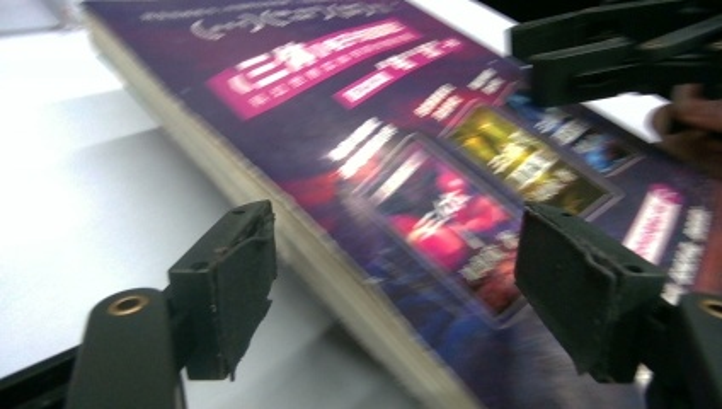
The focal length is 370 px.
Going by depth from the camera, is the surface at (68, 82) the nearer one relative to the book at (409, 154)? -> no
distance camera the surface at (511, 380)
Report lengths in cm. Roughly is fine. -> 8 centimetres
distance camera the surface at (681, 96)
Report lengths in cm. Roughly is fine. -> 18 centimetres
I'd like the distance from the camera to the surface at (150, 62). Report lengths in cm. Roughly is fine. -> 14 centimetres
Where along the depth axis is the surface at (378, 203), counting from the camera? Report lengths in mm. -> 113 millimetres
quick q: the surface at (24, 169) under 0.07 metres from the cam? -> no
